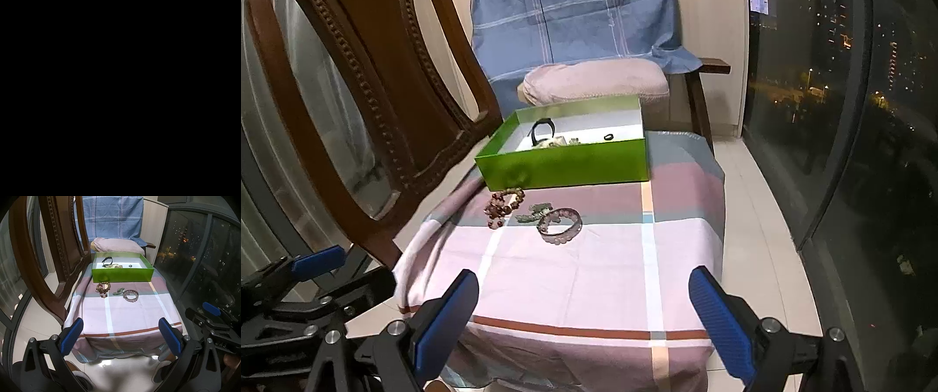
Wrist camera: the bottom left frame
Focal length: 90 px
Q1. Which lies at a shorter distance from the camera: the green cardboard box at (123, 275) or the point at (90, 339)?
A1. the point at (90, 339)

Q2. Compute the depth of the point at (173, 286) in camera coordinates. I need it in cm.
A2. 100.9 cm

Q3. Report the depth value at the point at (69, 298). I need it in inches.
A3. 11.4 in

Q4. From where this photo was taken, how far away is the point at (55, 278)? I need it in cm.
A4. 105.6 cm

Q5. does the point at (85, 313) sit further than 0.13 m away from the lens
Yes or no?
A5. yes

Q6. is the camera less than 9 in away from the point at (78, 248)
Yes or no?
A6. no

